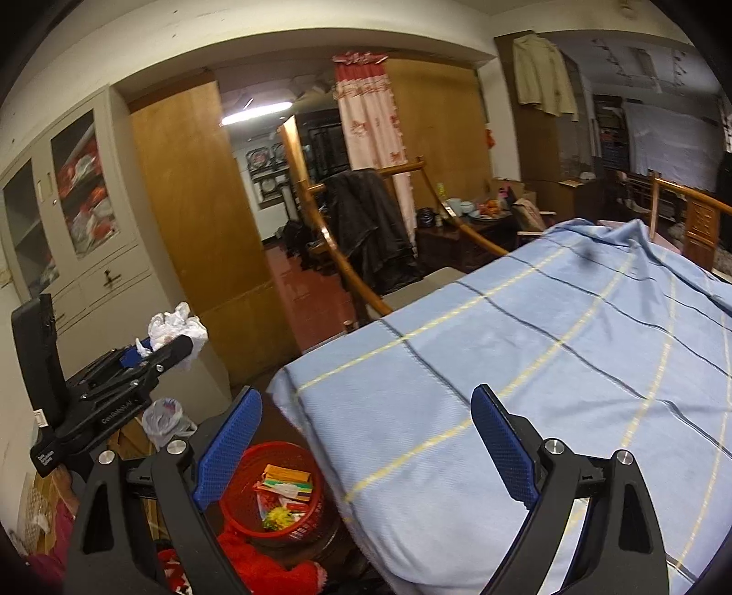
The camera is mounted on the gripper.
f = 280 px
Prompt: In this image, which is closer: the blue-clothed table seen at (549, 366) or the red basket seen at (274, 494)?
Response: It's the blue-clothed table.

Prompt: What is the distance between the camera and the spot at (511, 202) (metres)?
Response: Close to 1.445 m.

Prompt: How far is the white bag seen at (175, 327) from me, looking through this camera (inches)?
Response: That's 8.3 in.

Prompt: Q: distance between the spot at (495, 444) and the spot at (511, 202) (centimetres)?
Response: It's about 173.5 cm.

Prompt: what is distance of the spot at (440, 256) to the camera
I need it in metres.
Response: Looks like 1.862 m.

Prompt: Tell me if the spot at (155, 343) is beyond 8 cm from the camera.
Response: yes

